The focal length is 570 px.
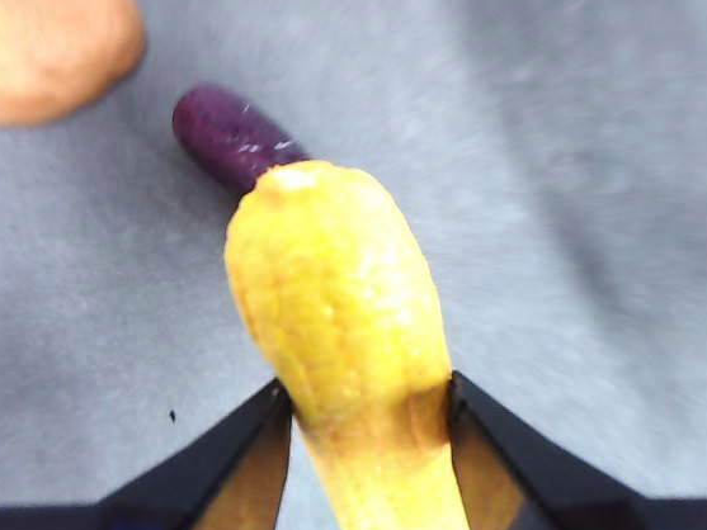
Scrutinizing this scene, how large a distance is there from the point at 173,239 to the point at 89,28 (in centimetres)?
9.7

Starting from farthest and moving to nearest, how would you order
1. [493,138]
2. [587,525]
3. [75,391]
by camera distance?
1. [493,138]
2. [75,391]
3. [587,525]

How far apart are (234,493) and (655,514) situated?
6.9cm

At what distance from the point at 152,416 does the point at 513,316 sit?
0.660 feet

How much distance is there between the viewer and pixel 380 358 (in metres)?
0.123

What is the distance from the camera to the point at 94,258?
272 mm

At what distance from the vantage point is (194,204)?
29.3 cm

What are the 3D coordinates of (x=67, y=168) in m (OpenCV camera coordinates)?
(-0.135, -0.046, 0.279)

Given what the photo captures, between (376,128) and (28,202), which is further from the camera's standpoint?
(376,128)

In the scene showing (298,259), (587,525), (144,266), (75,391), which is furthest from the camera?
(144,266)

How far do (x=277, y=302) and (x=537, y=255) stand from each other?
0.866ft

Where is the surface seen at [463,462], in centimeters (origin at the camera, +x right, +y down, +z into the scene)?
(2.5, 4.4, 12.9)

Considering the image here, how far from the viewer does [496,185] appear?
13.96 inches

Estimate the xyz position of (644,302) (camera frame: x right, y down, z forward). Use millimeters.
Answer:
(187, 24, 367)

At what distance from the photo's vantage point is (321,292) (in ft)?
0.388

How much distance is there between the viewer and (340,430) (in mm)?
131

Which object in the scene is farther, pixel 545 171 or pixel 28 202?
pixel 545 171

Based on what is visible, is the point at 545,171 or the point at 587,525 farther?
the point at 545,171

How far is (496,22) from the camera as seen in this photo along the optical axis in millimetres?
387

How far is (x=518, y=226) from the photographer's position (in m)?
0.352

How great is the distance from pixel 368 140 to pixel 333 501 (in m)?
0.232

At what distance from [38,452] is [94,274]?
0.079 meters

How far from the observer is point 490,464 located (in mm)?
111
